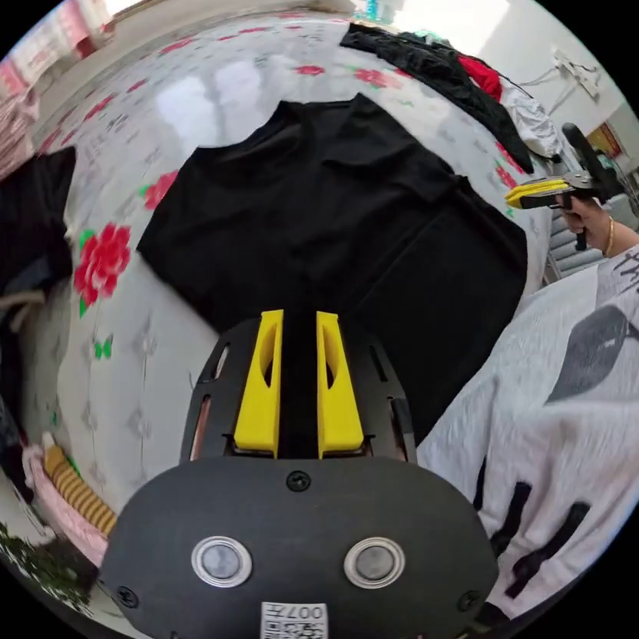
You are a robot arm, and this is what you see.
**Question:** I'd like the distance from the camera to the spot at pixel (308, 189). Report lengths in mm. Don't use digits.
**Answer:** two hundred eighty-five millimetres

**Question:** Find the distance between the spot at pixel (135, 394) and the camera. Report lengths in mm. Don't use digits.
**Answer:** two hundred forty millimetres

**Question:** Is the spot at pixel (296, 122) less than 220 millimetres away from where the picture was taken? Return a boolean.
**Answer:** false

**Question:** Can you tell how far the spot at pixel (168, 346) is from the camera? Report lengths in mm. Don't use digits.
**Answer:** two hundred fifty-two millimetres

